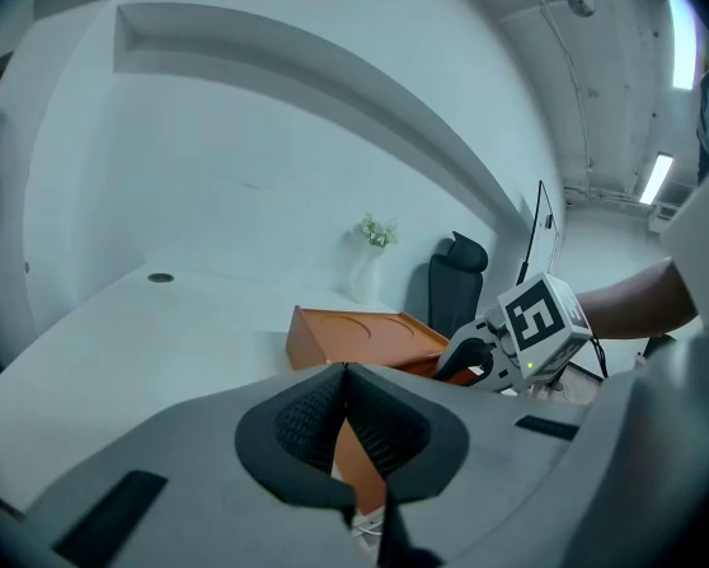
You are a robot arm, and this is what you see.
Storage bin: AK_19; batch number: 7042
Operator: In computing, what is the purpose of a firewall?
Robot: Filtering network traffic for security
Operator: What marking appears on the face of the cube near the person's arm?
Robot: The face bears a blocky black-and-white square marker pattern.
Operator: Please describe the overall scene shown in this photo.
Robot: The photo is a wide-angle view of a white room, with the dark jaws of a gripper in the foreground and a white table beyond them. An orange box-like object rests on the table, and a person's arm extends from the right beside another gripper-like device. A white vase of pale flowers and a black chair are visible farther back.
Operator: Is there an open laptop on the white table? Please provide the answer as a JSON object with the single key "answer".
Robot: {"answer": "no"}
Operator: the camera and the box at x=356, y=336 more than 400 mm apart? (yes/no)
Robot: no
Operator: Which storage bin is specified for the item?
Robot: The specified storage bin is AK_19.
